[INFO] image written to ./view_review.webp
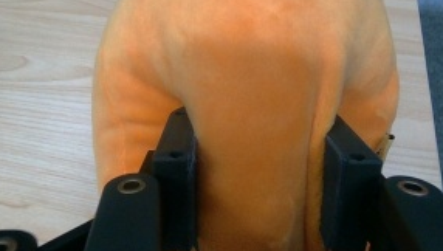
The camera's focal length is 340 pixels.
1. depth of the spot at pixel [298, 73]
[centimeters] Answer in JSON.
{"value_cm": 7.7}
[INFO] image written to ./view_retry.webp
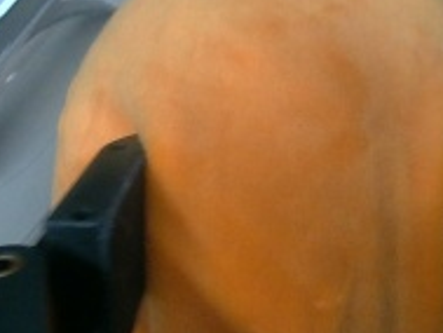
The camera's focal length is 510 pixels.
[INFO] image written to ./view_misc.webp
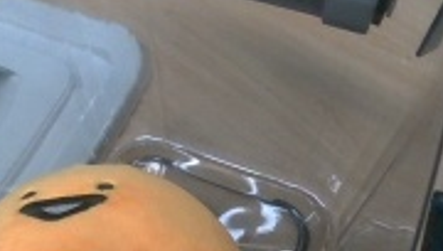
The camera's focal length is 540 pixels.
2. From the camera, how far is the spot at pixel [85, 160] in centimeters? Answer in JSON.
{"value_cm": 29.0}
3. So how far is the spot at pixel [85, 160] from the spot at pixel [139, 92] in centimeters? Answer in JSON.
{"value_cm": 5.5}
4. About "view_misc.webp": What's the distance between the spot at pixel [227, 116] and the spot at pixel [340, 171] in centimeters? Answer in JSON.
{"value_cm": 6.8}
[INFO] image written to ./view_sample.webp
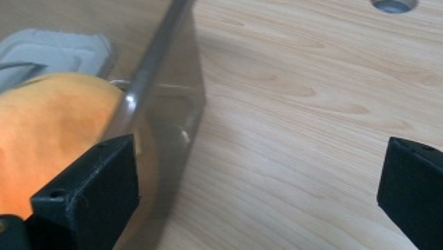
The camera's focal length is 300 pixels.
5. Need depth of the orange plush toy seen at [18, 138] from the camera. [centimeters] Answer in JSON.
{"value_cm": 15.3}
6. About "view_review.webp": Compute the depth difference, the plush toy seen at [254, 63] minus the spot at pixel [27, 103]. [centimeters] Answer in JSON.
{"value_cm": -14.3}
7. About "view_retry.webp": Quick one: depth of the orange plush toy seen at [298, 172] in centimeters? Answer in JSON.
{"value_cm": 9.5}
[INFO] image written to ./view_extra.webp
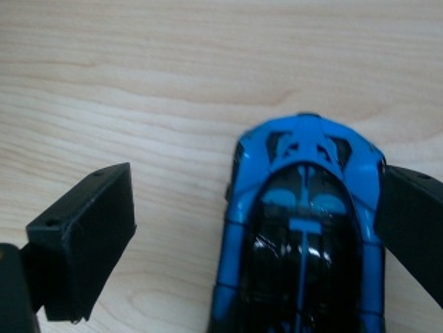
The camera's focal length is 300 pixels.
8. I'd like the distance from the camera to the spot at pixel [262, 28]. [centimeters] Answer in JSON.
{"value_cm": 19.9}
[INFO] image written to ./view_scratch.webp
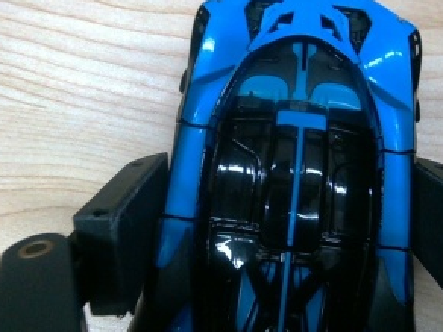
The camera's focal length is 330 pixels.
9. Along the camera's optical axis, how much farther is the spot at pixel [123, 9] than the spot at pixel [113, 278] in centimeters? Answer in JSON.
{"value_cm": 6.3}
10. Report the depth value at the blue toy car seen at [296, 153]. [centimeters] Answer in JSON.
{"value_cm": 7.5}
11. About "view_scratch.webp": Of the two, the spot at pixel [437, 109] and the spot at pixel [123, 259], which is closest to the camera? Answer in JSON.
{"value": "spot at pixel [123, 259]"}
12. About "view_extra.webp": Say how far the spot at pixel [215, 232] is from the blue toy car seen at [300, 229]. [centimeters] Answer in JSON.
{"value_cm": 4.8}
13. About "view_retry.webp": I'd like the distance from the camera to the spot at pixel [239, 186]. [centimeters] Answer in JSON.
{"value_cm": 9.5}
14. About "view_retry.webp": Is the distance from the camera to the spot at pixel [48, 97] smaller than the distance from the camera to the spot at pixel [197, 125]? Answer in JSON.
{"value": false}
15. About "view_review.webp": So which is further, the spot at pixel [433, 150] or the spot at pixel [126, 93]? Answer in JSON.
{"value": "spot at pixel [433, 150]"}
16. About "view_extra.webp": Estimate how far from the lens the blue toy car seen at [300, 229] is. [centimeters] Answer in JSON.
{"value_cm": 11.6}
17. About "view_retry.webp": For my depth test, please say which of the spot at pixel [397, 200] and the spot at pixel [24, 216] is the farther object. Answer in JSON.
{"value": "spot at pixel [24, 216]"}
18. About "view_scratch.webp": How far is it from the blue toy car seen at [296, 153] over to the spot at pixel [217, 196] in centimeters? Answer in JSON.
{"value_cm": 2.1}
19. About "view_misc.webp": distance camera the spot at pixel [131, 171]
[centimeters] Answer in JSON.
{"value_cm": 18.5}
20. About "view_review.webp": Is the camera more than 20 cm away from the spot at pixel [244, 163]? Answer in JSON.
{"value": false}
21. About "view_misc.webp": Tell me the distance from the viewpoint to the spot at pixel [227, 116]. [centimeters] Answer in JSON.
{"value_cm": 30.7}
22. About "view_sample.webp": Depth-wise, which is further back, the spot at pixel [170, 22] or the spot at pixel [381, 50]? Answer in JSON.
{"value": "spot at pixel [381, 50]"}
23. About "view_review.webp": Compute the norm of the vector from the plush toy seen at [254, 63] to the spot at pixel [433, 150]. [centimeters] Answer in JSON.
{"value_cm": 17.7}
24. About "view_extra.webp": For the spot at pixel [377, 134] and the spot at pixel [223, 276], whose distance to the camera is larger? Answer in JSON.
{"value": "spot at pixel [377, 134]"}
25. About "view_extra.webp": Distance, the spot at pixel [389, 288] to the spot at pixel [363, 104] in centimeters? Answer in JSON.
{"value_cm": 9.5}
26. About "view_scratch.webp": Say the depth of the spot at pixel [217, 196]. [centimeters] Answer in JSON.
{"value_cm": 7.8}
